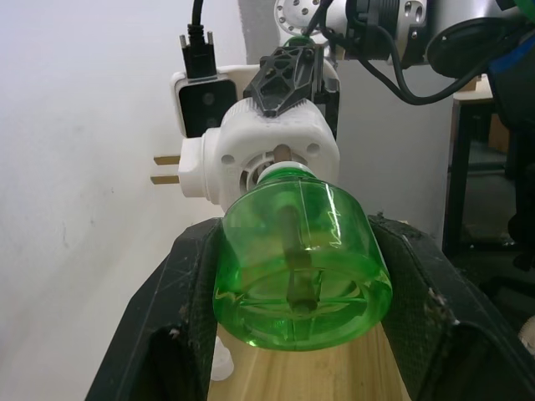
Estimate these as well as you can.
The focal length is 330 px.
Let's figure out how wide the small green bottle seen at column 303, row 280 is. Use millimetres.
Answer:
roughly 39 mm
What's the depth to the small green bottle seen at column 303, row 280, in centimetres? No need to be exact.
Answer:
roughly 7 cm
